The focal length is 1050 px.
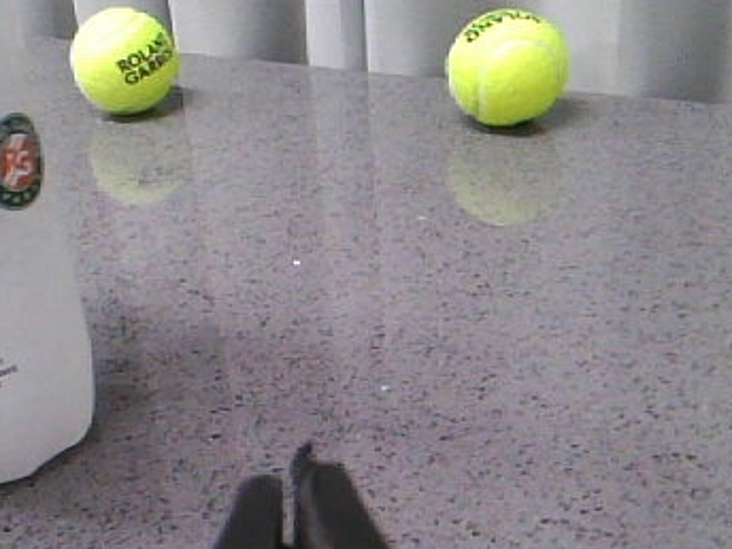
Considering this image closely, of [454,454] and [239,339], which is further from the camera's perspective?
[239,339]

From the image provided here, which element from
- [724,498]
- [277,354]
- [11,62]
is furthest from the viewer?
[277,354]

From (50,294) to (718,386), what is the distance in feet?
0.80

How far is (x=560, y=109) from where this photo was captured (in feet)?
2.13

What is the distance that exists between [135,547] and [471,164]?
32.1 centimetres

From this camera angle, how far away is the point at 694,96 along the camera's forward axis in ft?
2.21

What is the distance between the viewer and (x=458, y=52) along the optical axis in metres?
0.61

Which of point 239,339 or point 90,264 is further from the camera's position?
point 90,264

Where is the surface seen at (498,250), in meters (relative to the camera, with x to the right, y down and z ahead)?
(0.062, -0.012, 0.498)

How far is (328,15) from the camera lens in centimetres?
72.2

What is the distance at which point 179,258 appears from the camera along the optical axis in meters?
0.50

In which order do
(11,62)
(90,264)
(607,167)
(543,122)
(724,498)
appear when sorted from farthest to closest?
(543,122)
(607,167)
(90,264)
(724,498)
(11,62)

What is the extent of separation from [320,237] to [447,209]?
6.8cm

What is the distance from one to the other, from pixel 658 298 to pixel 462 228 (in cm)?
10.4

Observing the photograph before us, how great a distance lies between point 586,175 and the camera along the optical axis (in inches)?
22.22

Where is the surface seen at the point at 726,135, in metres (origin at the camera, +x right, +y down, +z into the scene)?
(0.199, -0.078, 0.605)

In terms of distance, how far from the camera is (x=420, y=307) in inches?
17.92

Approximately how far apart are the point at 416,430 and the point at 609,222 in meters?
0.19

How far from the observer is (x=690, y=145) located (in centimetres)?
59.2

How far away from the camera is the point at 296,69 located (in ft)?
2.44

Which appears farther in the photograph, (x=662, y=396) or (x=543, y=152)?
(x=543, y=152)

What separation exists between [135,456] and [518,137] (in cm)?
33.0

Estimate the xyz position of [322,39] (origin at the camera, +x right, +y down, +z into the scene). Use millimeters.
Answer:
(-31, -165, 736)
